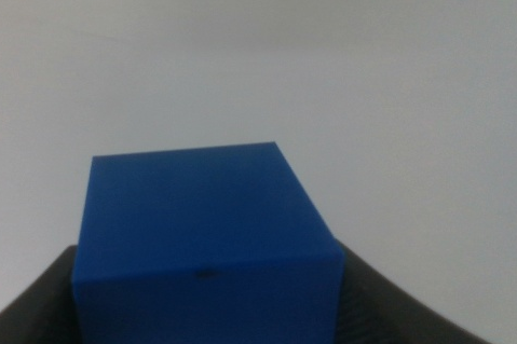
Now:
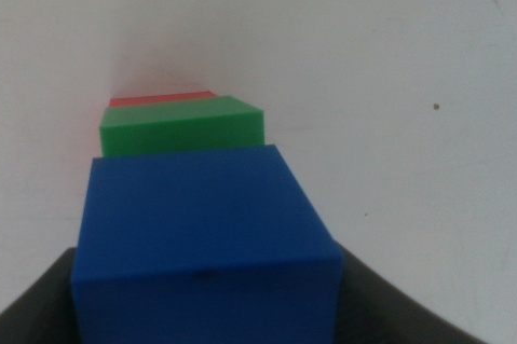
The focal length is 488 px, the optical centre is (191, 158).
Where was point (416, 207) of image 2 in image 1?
out of view
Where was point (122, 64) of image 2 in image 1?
out of view
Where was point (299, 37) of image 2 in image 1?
out of view
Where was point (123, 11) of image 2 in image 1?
out of view
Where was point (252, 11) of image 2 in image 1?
out of view
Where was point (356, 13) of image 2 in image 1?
out of view
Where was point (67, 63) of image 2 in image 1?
out of view
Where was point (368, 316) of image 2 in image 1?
on the gripper
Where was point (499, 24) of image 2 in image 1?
out of view
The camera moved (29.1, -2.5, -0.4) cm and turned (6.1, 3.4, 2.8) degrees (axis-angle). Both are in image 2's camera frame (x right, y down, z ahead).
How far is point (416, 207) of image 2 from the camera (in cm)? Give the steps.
In image 1: out of view, so can't triangulate
Depth ≈ 27.3 cm
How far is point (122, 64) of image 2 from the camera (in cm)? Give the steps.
In image 1: out of view, so can't triangulate
Depth ≈ 23.4 cm
